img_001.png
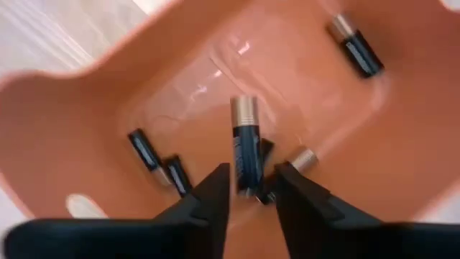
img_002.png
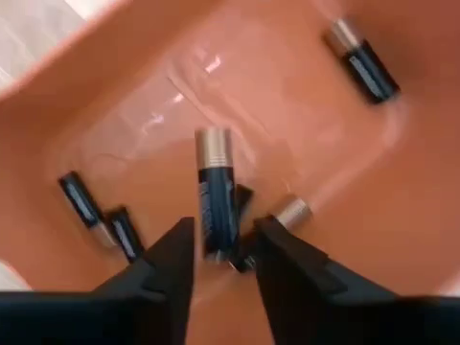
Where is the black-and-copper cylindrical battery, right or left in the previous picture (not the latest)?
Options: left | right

right

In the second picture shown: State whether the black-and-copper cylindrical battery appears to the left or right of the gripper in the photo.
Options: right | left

right

